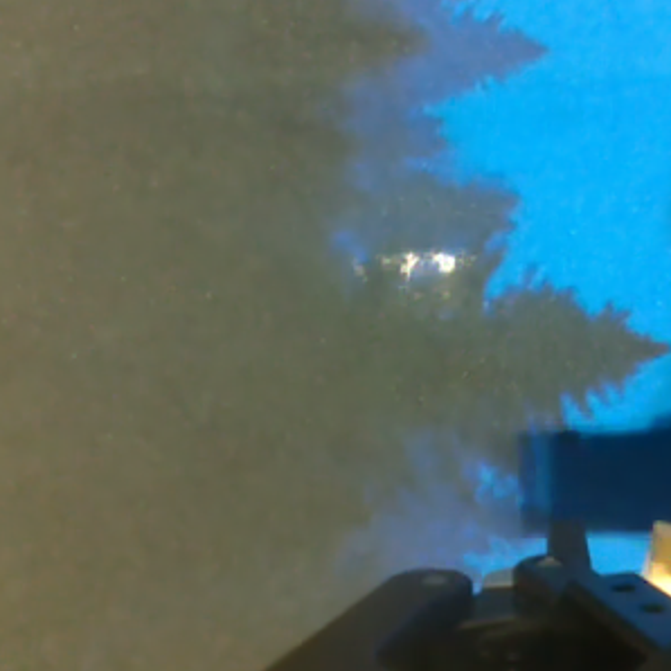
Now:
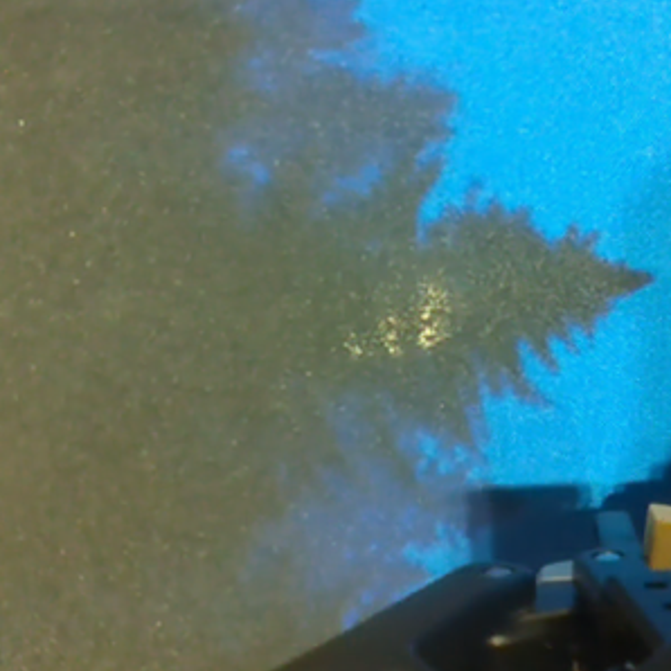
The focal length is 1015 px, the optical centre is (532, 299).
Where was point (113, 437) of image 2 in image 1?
[235, 459]
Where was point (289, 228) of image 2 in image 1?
[381, 297]
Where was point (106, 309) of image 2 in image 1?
[233, 357]
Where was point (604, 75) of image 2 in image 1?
[638, 185]
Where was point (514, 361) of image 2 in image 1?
[558, 409]
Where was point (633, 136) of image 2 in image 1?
[660, 234]
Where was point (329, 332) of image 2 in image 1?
[409, 380]
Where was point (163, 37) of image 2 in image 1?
[286, 141]
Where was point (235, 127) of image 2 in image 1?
[341, 215]
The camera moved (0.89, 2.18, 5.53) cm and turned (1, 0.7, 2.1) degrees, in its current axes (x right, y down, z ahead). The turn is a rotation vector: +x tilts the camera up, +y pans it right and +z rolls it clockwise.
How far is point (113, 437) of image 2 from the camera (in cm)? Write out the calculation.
In image 1: (235, 459)
Lens distortion: small
With the camera's turn undone = (235, 459) rotated by (-1, -0.7, -2.1) degrees = (227, 489)
Shift in x = 227 - 113 = 114 px
Pixels from centre = 227 - 532 = -305 px
Depth = (focal length * move right - pixels from centre * move ahead) / shift = (1015 * 0.89 - (-305) * 5.53) / 114 = (903.35 - (-1686.65)) / 114 = 2590 / 114 = 22.7 cm
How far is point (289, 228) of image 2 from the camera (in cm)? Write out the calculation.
In image 1: (381, 297)
Lens distortion: small
With the camera's turn undone = (381, 297) rotated by (-1, -0.7, -2.1) degrees = (369, 320)
Shift in y = 320 - 228 = 92 px
Pixels from centre = 320 - 299 = 21 px
Depth = (focal length * move down - pixels from centre * move ahead) / shift = (1015 * 2.18 - 21 * 5.53) / 92 = (2212.7 - 116.13) / 92 = 2096.57 / 92 = 22.8 cm
